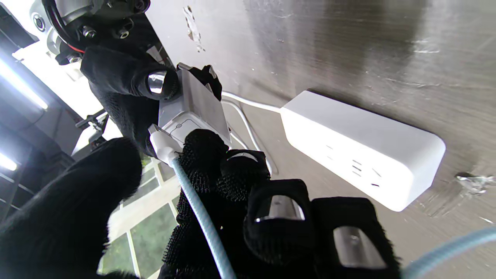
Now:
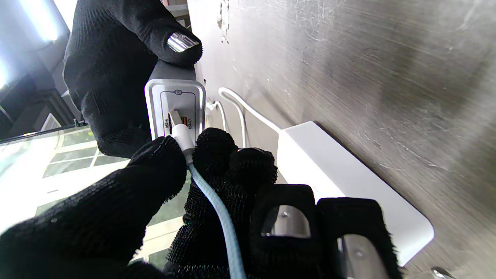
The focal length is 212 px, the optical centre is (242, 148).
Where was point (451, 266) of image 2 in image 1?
[470, 166]
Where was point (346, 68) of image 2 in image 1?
[318, 32]
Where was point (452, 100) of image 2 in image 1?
[415, 24]
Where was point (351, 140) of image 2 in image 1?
[345, 92]
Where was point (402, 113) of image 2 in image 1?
[379, 52]
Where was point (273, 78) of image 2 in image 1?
[257, 66]
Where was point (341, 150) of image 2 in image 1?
[340, 105]
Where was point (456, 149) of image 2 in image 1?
[434, 64]
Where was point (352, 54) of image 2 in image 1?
[318, 17]
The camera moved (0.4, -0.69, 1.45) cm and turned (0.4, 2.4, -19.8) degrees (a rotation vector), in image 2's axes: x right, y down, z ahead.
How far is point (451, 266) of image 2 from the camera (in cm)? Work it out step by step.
Match in image 1: (470, 166)
Lens distortion: too large to triangulate
Depth by eye ≈ 9.9 cm
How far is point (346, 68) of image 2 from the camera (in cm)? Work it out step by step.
Match in image 1: (318, 32)
Lens distortion: small
Corrected for the turn = (318, 32) rotated by (-0.4, -2.4, 19.8) degrees = (342, 66)
Shift in x = 342 - 346 = -4 px, too small to triangulate
Depth by eye ≈ 13.5 cm
